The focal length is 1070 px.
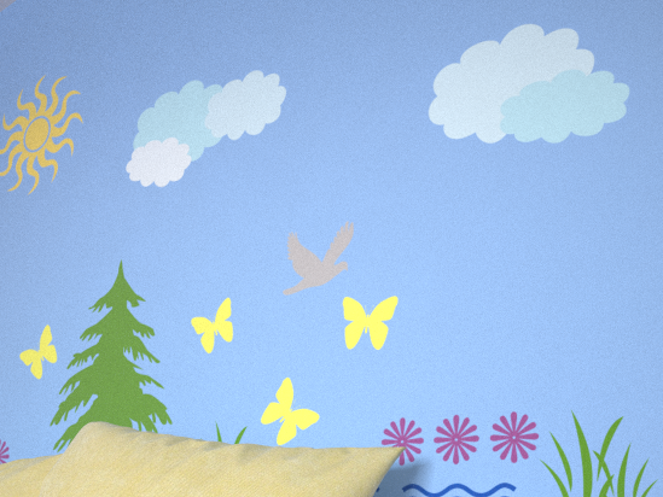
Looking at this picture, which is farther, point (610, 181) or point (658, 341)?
point (610, 181)

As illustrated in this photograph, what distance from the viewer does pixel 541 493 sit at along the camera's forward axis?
1528mm

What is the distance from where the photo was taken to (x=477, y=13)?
181cm

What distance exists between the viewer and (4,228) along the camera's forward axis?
2452mm

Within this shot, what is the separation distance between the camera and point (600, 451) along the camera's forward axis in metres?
1.49

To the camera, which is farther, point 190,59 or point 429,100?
point 190,59

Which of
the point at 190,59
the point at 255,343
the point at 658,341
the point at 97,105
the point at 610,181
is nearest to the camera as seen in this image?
the point at 658,341

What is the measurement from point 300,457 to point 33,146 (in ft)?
4.09

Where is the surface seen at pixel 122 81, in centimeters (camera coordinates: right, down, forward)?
(-45, -36, 233)

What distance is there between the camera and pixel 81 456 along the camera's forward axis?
1674mm

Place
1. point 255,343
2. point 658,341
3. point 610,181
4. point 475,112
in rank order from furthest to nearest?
1. point 255,343
2. point 475,112
3. point 610,181
4. point 658,341

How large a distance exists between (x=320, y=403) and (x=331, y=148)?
459mm

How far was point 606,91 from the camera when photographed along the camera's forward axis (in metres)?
1.63

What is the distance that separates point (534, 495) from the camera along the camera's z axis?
153 centimetres

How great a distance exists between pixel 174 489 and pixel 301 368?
0.39 meters

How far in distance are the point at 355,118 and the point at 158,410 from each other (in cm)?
66

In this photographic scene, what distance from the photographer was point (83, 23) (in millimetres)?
2463

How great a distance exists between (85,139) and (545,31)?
1088 mm

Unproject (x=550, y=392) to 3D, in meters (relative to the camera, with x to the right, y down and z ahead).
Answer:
(0.32, 0.21, 1.56)

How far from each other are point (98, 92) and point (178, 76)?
0.25 metres

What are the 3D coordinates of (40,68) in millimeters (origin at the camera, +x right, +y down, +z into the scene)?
(-686, -425, 2522)

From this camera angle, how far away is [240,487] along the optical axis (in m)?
1.49
